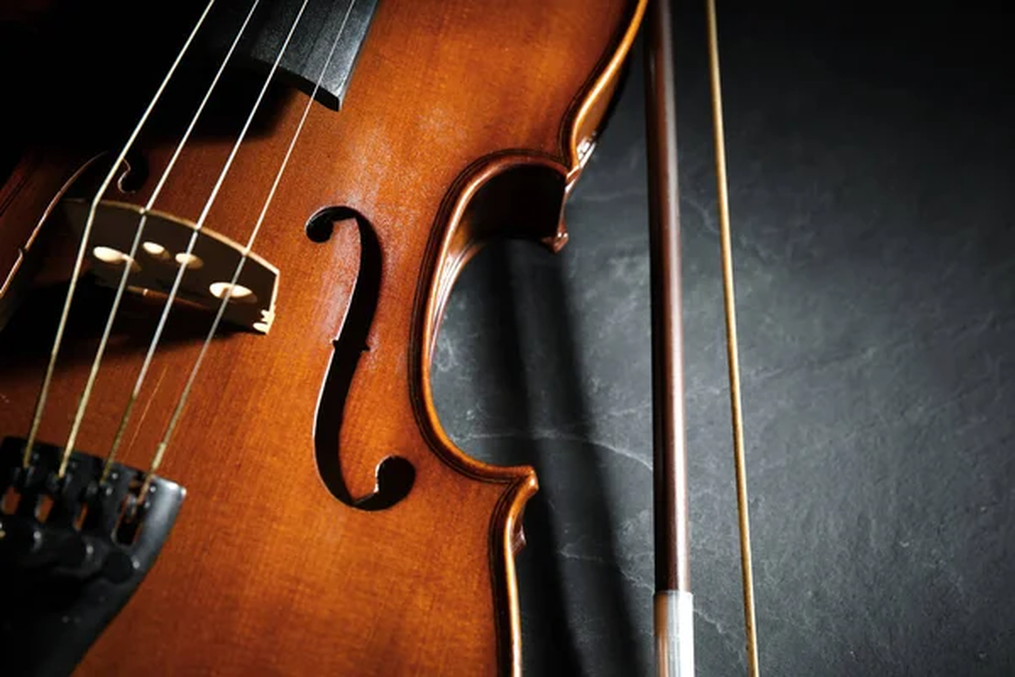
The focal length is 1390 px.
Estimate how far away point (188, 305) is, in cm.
28.6
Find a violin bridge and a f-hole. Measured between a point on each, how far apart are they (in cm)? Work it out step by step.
Violin bridge: at (173, 256), depth ≈ 27.8 cm
F-hole: at (344, 373), depth ≈ 29.0 cm
Gap across the image ≈ 4.0 cm
Depth gap = 29.0 - 27.8 = 1.2 cm
Straight-line distance = √(gap across the image² + depth gap²) = √(4.0² + 1.2²) = 4.2 cm
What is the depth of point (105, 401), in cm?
27.2
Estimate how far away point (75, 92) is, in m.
0.320
